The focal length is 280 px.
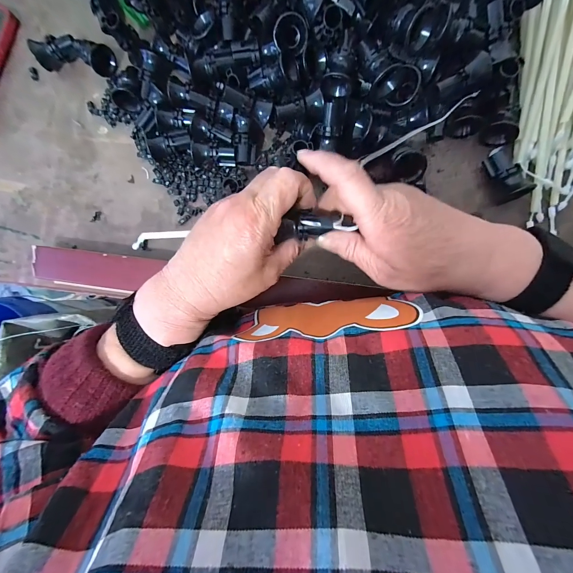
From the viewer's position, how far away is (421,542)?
99 millimetres

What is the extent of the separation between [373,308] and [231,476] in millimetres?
133

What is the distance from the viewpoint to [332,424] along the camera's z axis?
137mm

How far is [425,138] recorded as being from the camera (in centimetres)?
28.5

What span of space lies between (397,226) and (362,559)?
16.0 cm

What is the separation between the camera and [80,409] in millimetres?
184

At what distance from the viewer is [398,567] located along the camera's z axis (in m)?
0.093

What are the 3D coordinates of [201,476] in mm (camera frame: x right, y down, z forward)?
(-38, 85, 124)

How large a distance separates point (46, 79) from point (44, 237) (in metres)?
0.200

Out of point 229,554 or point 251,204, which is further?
point 251,204

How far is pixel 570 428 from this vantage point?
0.113 m

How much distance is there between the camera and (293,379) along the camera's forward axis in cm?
15.3

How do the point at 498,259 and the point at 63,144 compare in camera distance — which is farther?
the point at 63,144

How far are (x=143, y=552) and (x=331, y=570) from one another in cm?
6.8

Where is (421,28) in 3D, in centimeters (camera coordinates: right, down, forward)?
(11.3, -21.5, 23.1)

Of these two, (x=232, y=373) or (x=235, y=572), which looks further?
(x=232, y=373)

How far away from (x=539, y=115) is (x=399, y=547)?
35.0 cm

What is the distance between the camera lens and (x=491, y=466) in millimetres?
111

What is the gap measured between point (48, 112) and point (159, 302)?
352mm

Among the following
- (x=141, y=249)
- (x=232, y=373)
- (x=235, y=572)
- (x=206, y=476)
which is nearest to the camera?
(x=235, y=572)

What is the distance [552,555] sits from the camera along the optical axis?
9.2cm

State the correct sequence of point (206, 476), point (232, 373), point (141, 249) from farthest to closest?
point (141, 249) > point (232, 373) > point (206, 476)

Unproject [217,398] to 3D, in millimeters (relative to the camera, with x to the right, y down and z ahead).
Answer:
(-37, 60, 150)
